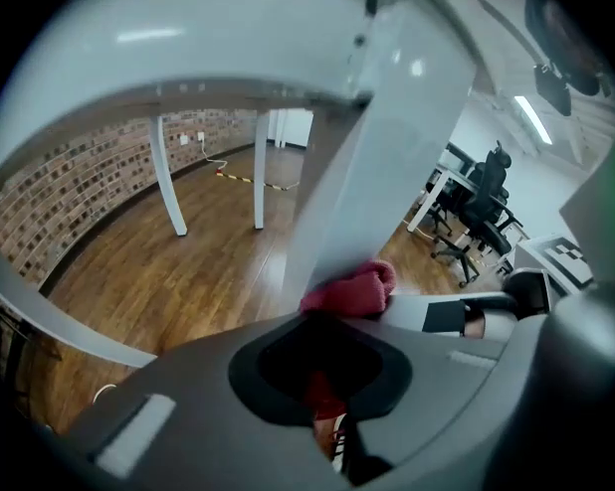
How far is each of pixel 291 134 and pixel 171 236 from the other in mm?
2974

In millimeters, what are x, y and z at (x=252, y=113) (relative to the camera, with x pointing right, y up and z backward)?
(-928, 2166, -1906)

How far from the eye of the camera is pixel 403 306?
9.3 centimetres

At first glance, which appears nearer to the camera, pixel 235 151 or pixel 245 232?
pixel 245 232

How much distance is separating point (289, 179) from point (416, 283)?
1590mm

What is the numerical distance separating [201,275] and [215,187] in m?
0.959

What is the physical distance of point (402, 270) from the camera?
0.971m

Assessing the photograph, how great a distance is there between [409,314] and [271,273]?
2.363ft

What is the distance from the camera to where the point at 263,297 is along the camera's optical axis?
65.5 centimetres

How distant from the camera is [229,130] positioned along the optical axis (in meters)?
1.652

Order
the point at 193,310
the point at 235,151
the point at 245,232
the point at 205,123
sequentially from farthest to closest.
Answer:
the point at 235,151 > the point at 205,123 > the point at 245,232 > the point at 193,310

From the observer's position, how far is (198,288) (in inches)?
23.65

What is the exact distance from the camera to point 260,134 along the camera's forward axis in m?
0.564

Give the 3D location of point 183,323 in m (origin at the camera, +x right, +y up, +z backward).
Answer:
(-0.507, -0.323, -0.479)

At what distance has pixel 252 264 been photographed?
0.764 metres

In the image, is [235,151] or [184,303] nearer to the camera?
[184,303]

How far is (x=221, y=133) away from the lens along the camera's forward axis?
1538mm

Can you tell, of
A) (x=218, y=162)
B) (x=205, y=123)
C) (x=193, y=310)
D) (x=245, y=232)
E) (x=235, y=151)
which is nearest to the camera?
(x=193, y=310)

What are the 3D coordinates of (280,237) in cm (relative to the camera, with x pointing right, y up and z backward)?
(-17.5, 5.4, -95.0)

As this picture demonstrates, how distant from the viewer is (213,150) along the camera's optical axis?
1563mm

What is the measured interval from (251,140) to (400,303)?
3.103 meters

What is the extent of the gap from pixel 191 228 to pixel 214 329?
0.673 m

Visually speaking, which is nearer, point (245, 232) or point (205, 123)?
point (245, 232)
